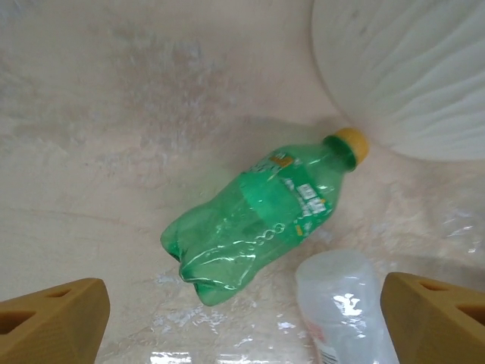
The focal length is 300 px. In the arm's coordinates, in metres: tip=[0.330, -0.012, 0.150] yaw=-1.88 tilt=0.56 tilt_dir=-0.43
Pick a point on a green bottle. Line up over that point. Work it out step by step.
Green bottle: at (261, 227)
Spot straight below the gripper: (230, 251)
Offset right in the picture ~ 0.019 m
Offset up in the picture ~ 0.014 m
Picture right, in the arm's axes = (cos(yaw), sin(yaw)) = (cos(-1.88), sin(-1.88)) = (-0.304, -0.953)
Picture up, in the arm's axes = (-sin(yaw), cos(yaw)) = (0.953, -0.304)
Move = offset right * picture right + offset up * picture up = 0.019 * (-0.304, -0.953) + 0.014 * (0.953, -0.304) = (0.008, -0.022) m
Target = tip + move = (0.330, -0.012) + (0.008, -0.022) = (0.338, -0.034) m
Distance to move = sqrt(0.008**2 + (-0.022)**2) = 0.023 m
Lined up before moving (within 0.02 m)? 0.023 >= 0.02, so no
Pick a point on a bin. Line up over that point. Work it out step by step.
Bin: at (409, 76)
Spot straight below the gripper: (230, 251)
Offset right in the picture ~ 0.091 m
Offset up in the picture ~ 0.095 m
Picture right, in the arm's axes = (cos(yaw), sin(yaw)) = (cos(-1.88), sin(-1.88)) = (-0.304, -0.953)
Picture up, in the arm's axes = (-sin(yaw), cos(yaw)) = (0.953, -0.304)
Move = offset right * picture right + offset up * picture up = 0.091 * (-0.304, -0.953) + 0.095 * (0.953, -0.304) = (0.063, -0.116) m
Target = tip + move = (0.330, -0.012) + (0.063, -0.116) = (0.393, -0.128) m
Distance to move = sqrt(0.063**2 + (-0.116)**2) = 0.132 m
Lined up before moving (within 0.02 m)? 0.132 >= 0.02, so no
